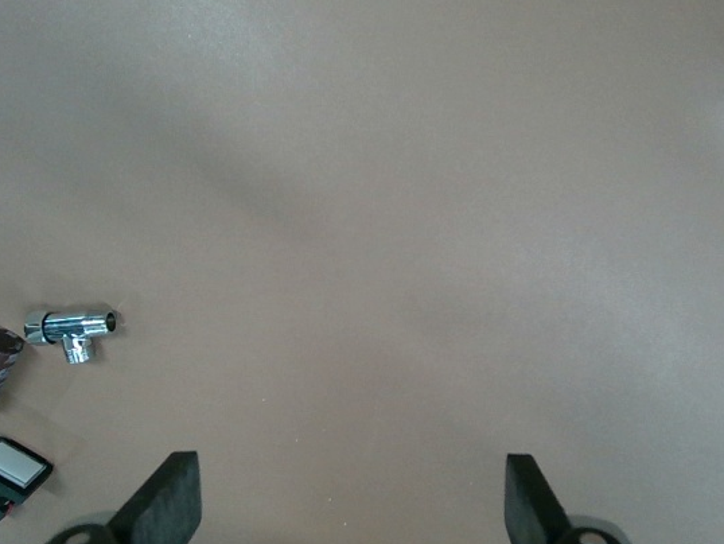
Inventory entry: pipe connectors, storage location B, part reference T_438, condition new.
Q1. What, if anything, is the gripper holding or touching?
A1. The gripper does not appear to be holding any object.

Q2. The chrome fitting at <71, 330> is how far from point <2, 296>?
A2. 68 millimeters.

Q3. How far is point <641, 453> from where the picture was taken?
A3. 409 millimeters.

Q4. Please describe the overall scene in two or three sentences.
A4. The photograph shows a mostly bare, smooth, greyish-beige surface with soft reflections of light. A shiny T-shaped metal fitting lies towards the left, with two dark objects partly visible at the left edge. Two dark gripper fingers extend into view from the bottom.

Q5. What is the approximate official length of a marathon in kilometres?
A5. About 42.2 kilometres

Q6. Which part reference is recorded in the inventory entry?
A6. T_438

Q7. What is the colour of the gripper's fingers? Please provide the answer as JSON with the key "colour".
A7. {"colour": "black"}

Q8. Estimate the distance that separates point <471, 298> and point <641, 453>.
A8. 194 millimeters.

